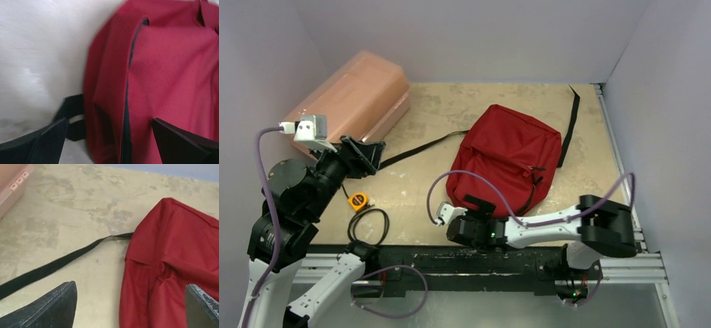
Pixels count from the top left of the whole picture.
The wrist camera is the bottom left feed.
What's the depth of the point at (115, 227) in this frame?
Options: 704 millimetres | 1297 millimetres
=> 704 millimetres
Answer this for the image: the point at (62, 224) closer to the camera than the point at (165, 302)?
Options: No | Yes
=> No
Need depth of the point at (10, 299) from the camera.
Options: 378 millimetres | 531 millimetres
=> 531 millimetres
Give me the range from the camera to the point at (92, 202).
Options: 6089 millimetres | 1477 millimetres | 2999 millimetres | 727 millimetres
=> 727 millimetres
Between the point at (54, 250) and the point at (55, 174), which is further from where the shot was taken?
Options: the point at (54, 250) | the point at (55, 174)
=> the point at (55, 174)
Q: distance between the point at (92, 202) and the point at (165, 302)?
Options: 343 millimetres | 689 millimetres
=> 343 millimetres
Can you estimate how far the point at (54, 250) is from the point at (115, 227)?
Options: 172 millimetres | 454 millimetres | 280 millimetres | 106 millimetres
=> 172 millimetres
